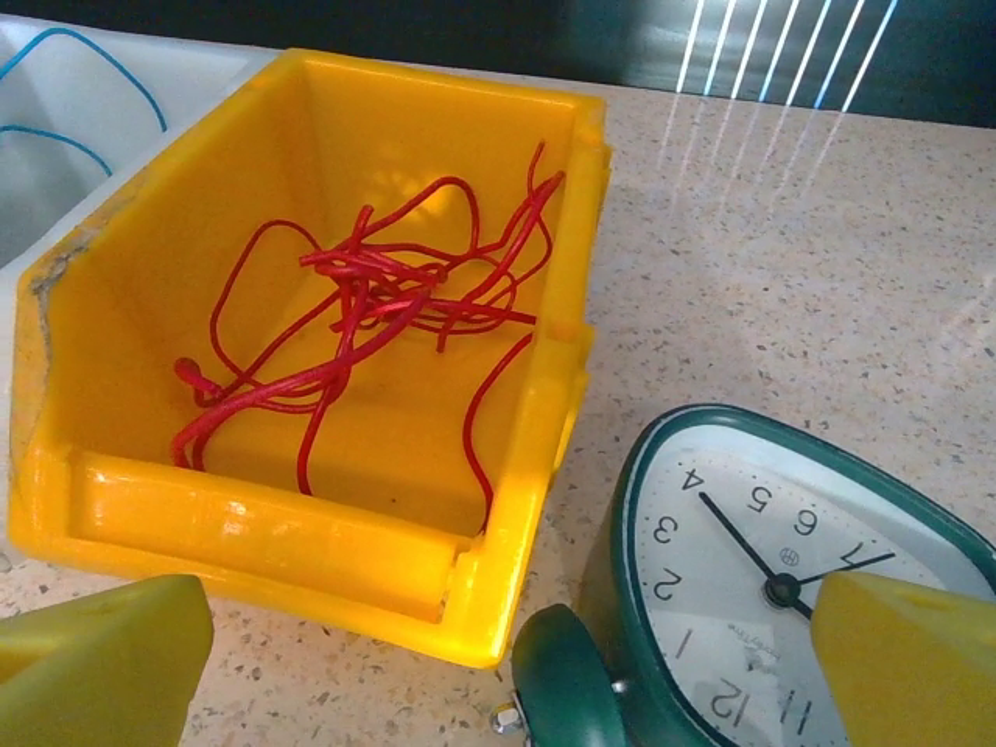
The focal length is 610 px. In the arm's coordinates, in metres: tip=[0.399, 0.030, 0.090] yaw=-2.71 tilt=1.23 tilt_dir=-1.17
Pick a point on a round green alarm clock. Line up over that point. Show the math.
Round green alarm clock: at (763, 562)
Spot straight below the gripper: (488, 727)
Offset right in the image ≈ 0.059 m
Offset up in the image ≈ 0.025 m
Image right, in the arm's axes = (cos(yaw), sin(yaw)) = (cos(-2.71), sin(-2.71)) = (-0.908, -0.418)
Image up, in the arm's axes = (-sin(yaw), cos(yaw)) = (0.418, -0.908)
Move = offset right * image right + offset up * image up = 0.059 * (-0.908, -0.418) + 0.025 * (0.418, -0.908) = (-0.043, -0.047) m
Goal = tip + move = (0.399, 0.030) + (-0.043, -0.047) = (0.356, -0.017) m
Distance to move = sqrt((-0.043)^2 + (-0.047)^2) = 0.064 m
Lined up before the move (within 0.02 m)? 0.064 >= 0.02, so no
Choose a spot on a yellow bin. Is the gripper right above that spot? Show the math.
Yellow bin: at (235, 522)
Spot straight below the gripper: (488, 727)
Offset right in the image ≈ -0.060 m
Offset up in the image ≈ 0.033 m
Image right, in the arm's axes = (cos(yaw), sin(yaw)) = (cos(-2.71), sin(-2.71)) = (-0.908, -0.418)
Image up, in the arm's axes = (-sin(yaw), cos(yaw)) = (0.418, -0.908)
Move = offset right * image right + offset up * image up = -0.060 * (-0.908, -0.418) + 0.033 * (0.418, -0.908) = (0.068, -0.005) m
Goal = tip + move = (0.399, 0.030) + (0.068, -0.005) = (0.467, 0.025) m
Distance to move = sqrt(0.068^2 + (-0.005)^2) = 0.068 m
Lined up (within 0.02 m)? 0.068 >= 0.02, so no
